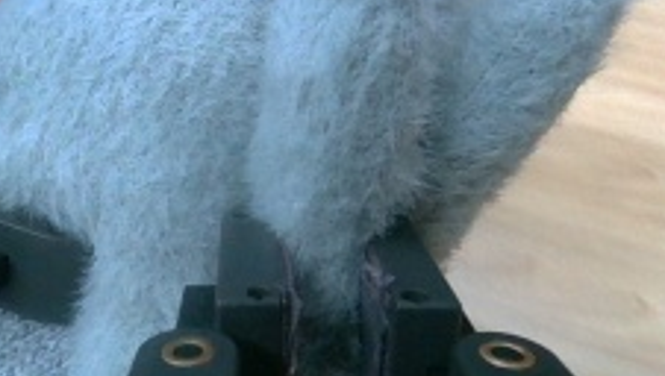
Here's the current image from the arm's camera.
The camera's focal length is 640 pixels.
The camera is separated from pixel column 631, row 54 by 34.0 centimeters.
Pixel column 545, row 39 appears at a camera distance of 9.1 centimeters.
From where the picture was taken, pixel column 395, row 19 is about 8.6 centimeters away.
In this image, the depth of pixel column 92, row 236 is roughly 9.4 centimeters.
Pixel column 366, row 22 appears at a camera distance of 8.6 centimeters.
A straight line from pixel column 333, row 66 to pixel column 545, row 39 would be 2.8 centimeters long.
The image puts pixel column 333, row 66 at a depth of 8.7 centimeters.
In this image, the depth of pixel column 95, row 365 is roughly 10.3 centimeters.
